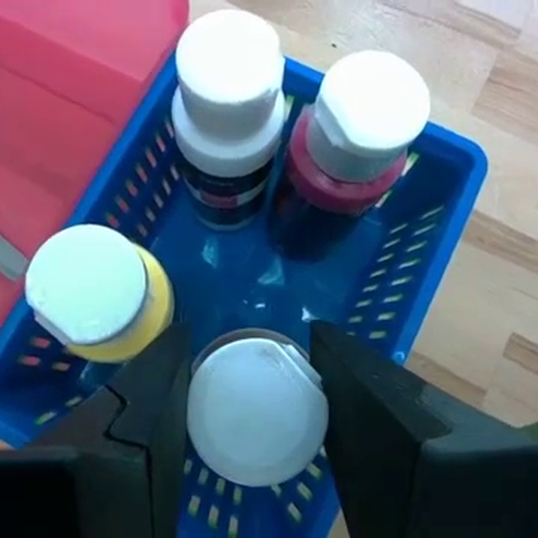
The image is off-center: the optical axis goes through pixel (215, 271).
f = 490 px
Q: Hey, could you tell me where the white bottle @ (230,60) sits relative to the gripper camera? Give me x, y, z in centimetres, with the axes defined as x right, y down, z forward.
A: [0.4, -5.0, 11.7]
